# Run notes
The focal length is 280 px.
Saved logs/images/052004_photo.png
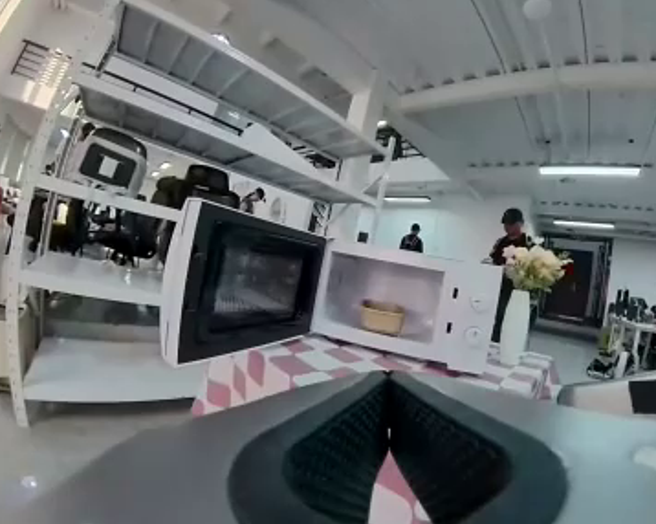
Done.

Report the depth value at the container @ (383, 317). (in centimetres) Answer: 63.8 cm
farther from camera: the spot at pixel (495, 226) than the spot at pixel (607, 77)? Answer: Yes
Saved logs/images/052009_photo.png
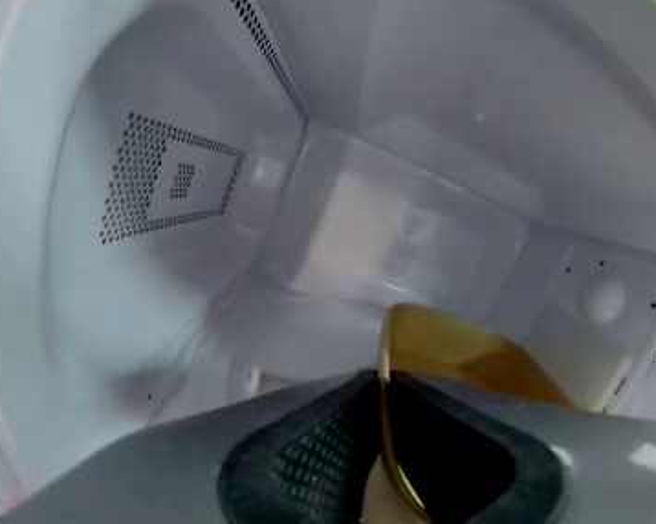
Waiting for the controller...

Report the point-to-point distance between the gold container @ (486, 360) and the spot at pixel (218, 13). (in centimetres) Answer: 23.2 cm
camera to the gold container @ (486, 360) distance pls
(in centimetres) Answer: 16.8 cm
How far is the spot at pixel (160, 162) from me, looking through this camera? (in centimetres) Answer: 12.3 cm
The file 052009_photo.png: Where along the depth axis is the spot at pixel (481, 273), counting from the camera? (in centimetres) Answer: 28.6 cm
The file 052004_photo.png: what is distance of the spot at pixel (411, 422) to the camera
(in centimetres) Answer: 8.7 cm
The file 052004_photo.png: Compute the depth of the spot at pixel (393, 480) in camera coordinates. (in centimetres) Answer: 27.2 cm
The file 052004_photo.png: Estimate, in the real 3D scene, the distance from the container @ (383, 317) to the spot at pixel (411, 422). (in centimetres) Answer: 56.5 cm
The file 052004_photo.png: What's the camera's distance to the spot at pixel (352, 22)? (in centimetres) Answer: 188.7 cm
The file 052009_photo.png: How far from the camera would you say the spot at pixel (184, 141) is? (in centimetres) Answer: 13.4 cm
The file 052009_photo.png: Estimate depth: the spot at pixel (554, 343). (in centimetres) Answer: 18.5 cm
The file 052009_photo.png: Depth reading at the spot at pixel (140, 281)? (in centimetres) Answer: 13.5 cm
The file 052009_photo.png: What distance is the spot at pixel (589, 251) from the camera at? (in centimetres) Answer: 17.2 cm
